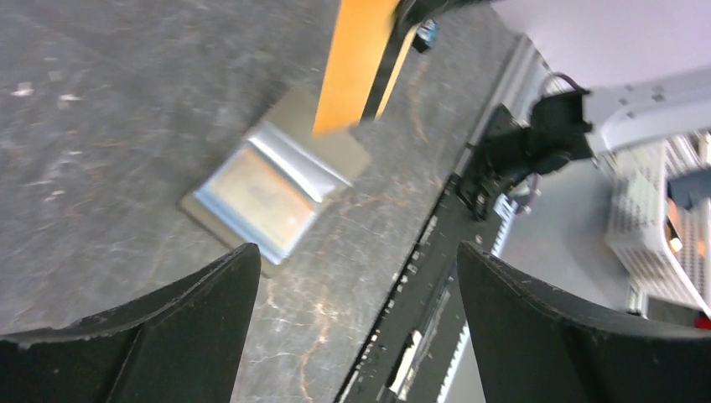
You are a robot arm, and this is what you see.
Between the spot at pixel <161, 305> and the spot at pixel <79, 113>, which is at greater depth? the spot at pixel <79, 113>
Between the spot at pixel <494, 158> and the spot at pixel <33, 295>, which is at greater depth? the spot at pixel <494, 158>
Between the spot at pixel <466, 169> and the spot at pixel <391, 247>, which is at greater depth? the spot at pixel <466, 169>
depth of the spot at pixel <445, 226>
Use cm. 46.9 centimetres
